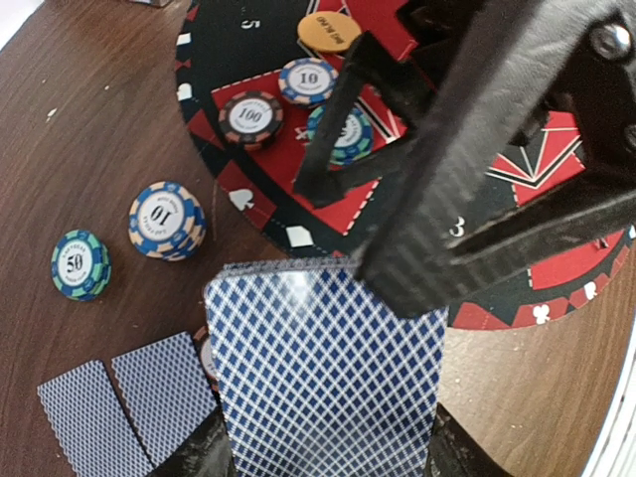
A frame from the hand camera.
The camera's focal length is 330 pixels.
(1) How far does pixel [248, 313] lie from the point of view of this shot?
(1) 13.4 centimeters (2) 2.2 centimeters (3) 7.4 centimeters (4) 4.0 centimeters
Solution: 3
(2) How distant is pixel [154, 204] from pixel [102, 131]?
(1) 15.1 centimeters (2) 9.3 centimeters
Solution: 2
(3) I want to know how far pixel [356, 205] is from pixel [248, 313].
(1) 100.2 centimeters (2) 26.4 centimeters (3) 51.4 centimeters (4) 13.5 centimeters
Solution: 4
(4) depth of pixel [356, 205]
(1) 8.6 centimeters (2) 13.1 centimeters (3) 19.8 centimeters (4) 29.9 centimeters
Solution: 3
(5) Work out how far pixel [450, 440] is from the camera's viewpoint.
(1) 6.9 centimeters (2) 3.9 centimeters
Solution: 1
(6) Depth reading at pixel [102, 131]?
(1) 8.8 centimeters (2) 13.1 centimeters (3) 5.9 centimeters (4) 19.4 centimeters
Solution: 4
